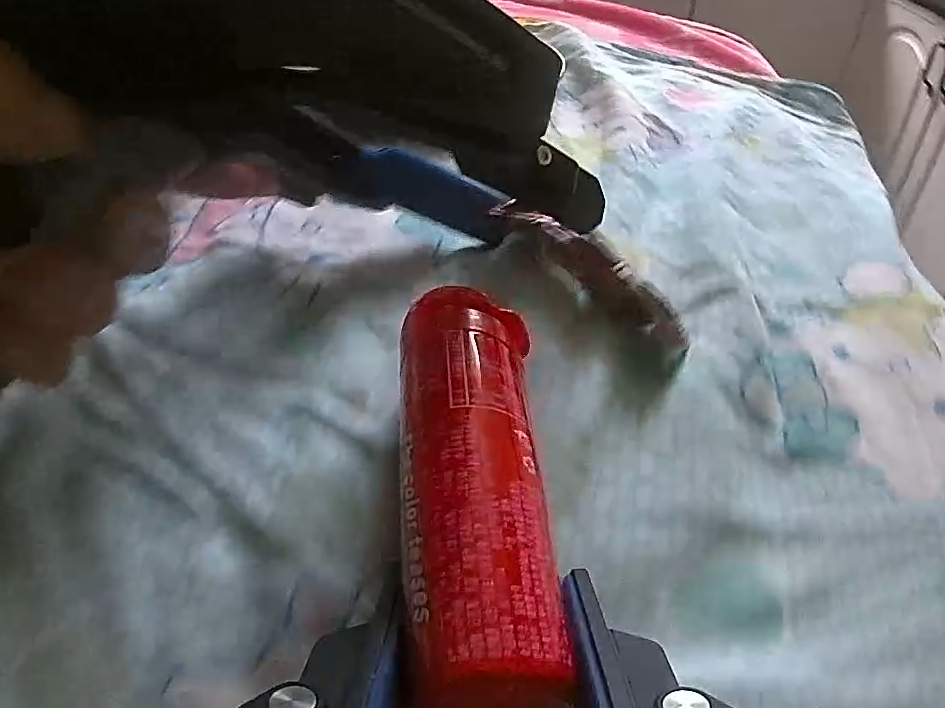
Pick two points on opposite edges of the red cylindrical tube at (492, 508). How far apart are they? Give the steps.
Real size ≈ 2.7 cm
Endpoints: (401, 514), (546, 506)
Size in the image = √((546 - 401)² + (514 - 506)²) = 145 px
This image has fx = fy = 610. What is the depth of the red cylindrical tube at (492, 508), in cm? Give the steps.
Depth = focal length · real size / size in the image = 610 · 2.7 / 145 = 11.4 cm
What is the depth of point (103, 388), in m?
0.152
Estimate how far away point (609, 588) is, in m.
0.129
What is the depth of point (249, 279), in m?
0.185
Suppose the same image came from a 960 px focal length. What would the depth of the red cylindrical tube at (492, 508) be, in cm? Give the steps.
Depth = focal length · real size / size in the image = 960 · 2.7 / 145 = 17.9 cm
